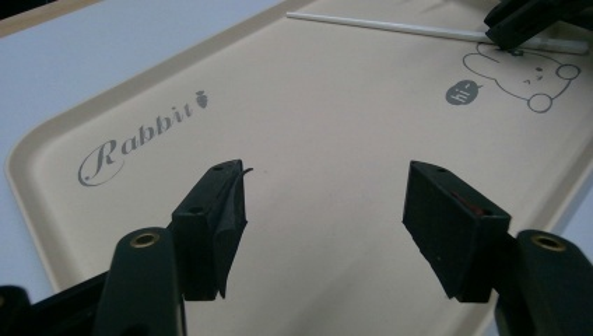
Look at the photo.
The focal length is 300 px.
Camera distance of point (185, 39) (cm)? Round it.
~28 centimetres

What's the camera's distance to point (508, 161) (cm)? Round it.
~18 centimetres

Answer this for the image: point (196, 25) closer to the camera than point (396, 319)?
no

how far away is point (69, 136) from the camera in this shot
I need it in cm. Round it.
~21 centimetres

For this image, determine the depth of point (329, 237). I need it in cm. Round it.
~16 centimetres

